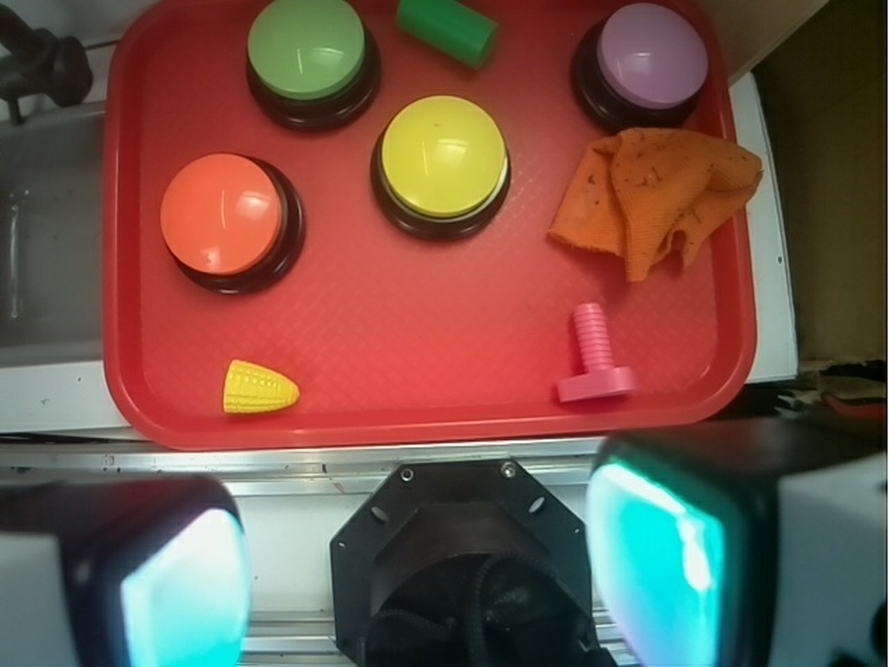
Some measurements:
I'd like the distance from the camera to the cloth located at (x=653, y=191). 0.267 m
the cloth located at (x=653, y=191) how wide 0.098 m
